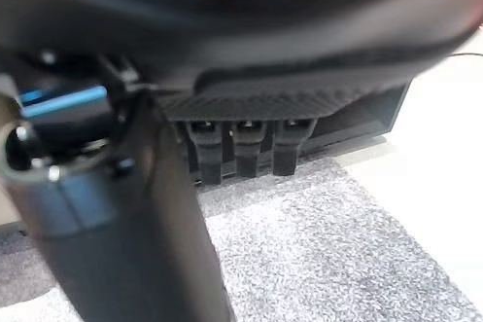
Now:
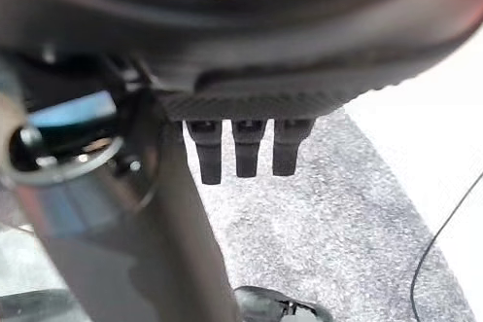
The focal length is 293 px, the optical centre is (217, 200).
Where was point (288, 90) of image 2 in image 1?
on the gripper
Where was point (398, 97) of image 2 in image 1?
[463, 216]
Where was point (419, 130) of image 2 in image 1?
out of view
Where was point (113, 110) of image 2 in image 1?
moved
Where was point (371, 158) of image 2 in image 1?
[443, 286]
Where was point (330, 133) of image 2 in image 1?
[382, 247]
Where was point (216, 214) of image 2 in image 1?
out of view
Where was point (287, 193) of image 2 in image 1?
[327, 320]
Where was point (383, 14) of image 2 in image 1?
on the gripper
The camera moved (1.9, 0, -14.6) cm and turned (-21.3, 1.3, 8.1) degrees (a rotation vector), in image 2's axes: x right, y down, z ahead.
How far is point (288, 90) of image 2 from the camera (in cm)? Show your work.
Same point in image 1: it moves with the camera, so can't triangulate
Depth ≈ 6.4 cm
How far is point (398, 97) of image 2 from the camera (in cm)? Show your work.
Same point in image 1: (463, 216)
Lens distortion: small
Corrected for the turn = (463, 216) rotated by (21.3, -1.3, -8.1) degrees = (461, 67)
Parallax in x = 461 - 398 = 63 px
Pixels from centre = 461 - 217 = 244 px
Depth = (focal length × move right - pixels from centre × move ahead) / parallax = (293 × 1.9 - 244 × (-14.6)) / 63 = (556.7 - (-3562.4)) / 63 = 4119.1 / 63 = 65.4 cm
